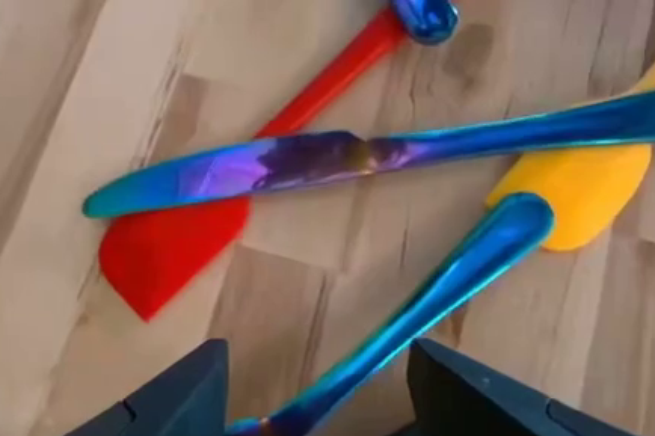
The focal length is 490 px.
Operator: remaining fingertip advance to the iridescent knife near [393, 151] (cm)?
Robot: 8.8
Operator: how far to the red spatula near [225, 204] from the fingertips
[cm]
Robot: 9.1
Operator: Give me the depth of the iridescent blue-purple utensil handle near [421, 308]. [cm]
Robot: 16.7
Operator: Quick one: in the hand's frame, is the yellow spatula near [596, 166] up or down from the tool line, and how far (cm)? Use signs: + is up.
Robot: +3.0
Operator: gripper to the yellow spatula near [596, 166]: go left or go right?
Robot: right
Operator: Along the gripper's pointing direction, how far is the fingertip plane from the yellow spatula near [596, 166] (cm)?
Robot: 8.3
Operator: Across and up/down, how far is the iridescent knife near [393, 151] from where the TCP is pointing (cm)? Count left and up as positive.
Robot: -3.1, +3.4
Operator: Relative to my fingertips, how far to the side is the iridescent blue-purple utensil handle near [421, 308] (cm)? Positive means left.
Robot: -3.8
